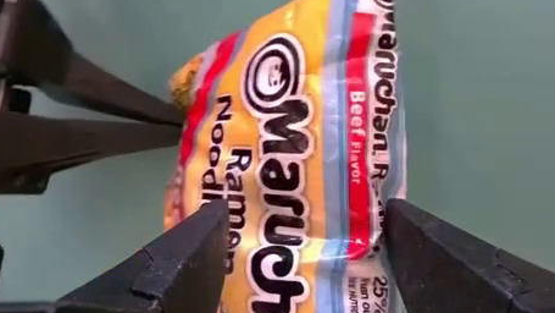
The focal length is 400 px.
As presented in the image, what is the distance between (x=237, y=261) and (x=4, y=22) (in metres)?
0.130

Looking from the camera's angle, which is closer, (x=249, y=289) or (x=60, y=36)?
(x=249, y=289)

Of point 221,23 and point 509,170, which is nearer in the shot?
point 509,170

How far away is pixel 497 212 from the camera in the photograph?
131 mm

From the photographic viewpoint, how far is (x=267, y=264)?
10.5 centimetres

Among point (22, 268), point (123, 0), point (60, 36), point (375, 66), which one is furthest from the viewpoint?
point (22, 268)

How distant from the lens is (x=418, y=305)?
3.39 inches

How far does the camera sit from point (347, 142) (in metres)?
0.100

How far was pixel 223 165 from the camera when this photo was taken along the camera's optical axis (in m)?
0.119

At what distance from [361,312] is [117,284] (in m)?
0.061

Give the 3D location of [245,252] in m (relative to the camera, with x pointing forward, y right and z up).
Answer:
(0.109, -0.009, -0.026)

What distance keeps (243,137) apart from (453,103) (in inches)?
2.95

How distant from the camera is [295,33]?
0.363ft

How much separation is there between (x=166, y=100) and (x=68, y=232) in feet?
0.372

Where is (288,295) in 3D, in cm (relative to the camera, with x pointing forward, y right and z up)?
(10.2, 0.3, -3.6)

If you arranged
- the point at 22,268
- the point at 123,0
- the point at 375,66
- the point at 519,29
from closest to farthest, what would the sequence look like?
the point at 375,66 < the point at 519,29 < the point at 123,0 < the point at 22,268

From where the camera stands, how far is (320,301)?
0.325 feet

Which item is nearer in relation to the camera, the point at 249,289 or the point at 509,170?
the point at 249,289

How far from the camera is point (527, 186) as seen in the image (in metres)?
0.127

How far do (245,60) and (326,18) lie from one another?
3.0 cm

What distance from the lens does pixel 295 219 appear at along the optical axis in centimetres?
10.7

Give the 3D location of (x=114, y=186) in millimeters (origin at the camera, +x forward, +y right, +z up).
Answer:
(222, -92, -17)

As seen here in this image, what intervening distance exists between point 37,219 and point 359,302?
9.54 inches
